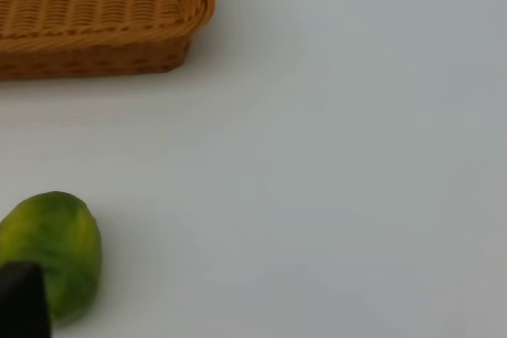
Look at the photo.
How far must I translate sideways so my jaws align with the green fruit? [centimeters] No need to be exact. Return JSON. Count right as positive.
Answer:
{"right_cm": -13}
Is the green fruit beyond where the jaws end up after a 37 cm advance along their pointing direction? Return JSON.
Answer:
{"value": false}
